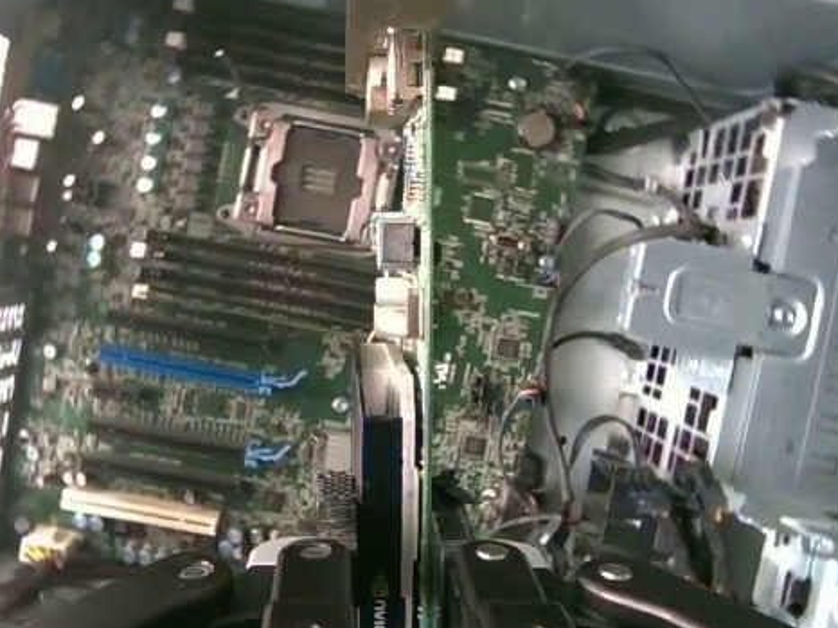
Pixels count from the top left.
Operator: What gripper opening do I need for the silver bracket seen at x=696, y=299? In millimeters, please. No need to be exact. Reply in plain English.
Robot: Approximately 49 millimeters.
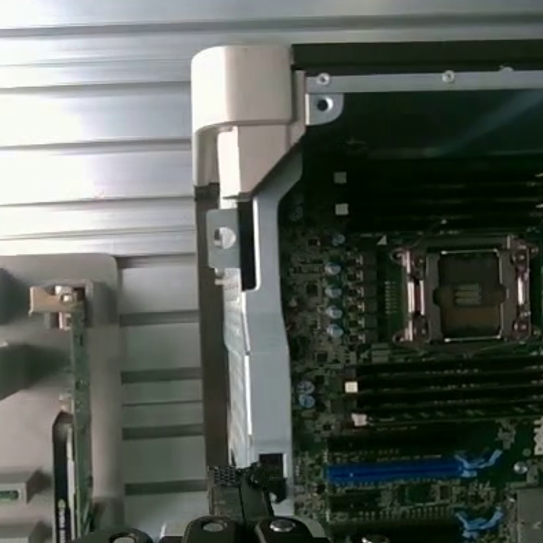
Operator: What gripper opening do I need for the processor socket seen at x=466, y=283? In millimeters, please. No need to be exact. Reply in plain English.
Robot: Approximately 84 millimeters.
